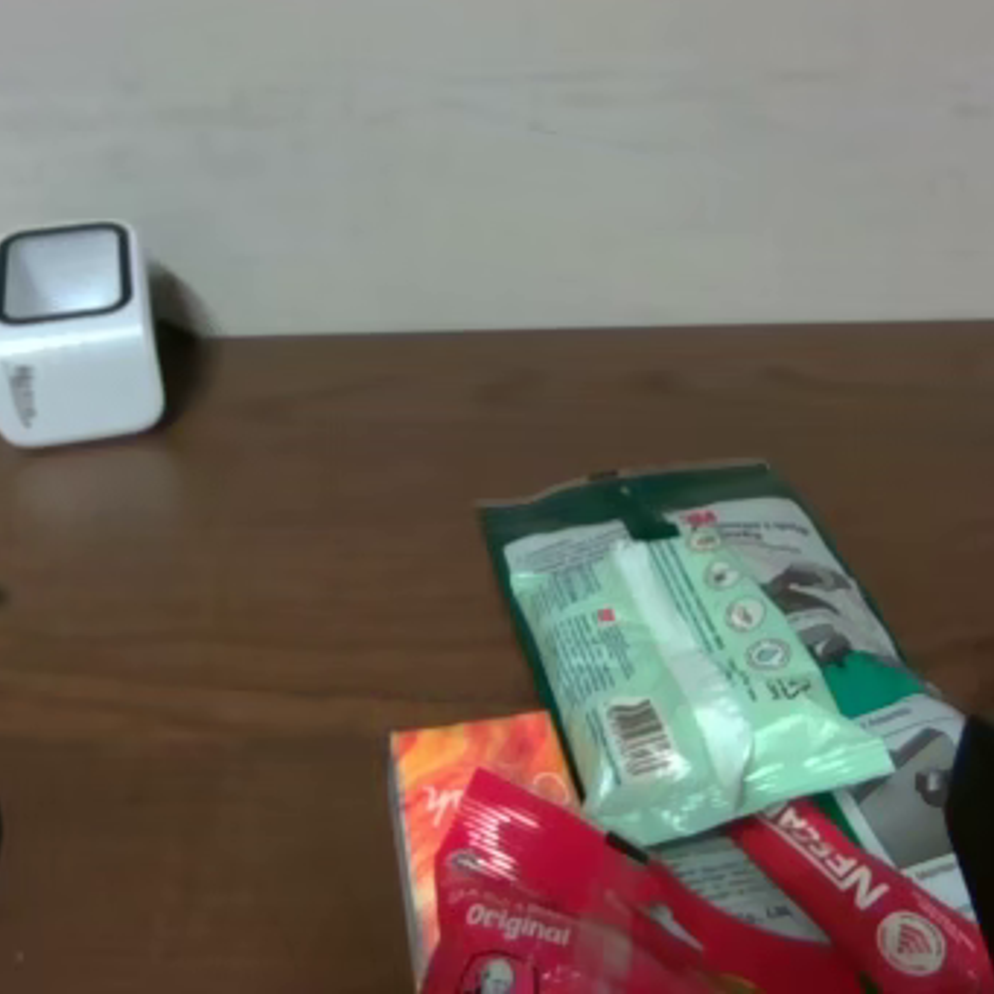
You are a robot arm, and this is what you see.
**Question:** Is the packet @ (706, 733) on the gripper's right or left side?
**Answer:** right

**Question:** If the gripper moves 83 millimeters in the direction it points, is it still short of the packet @ (706, 733), or not?
**Answer:** yes

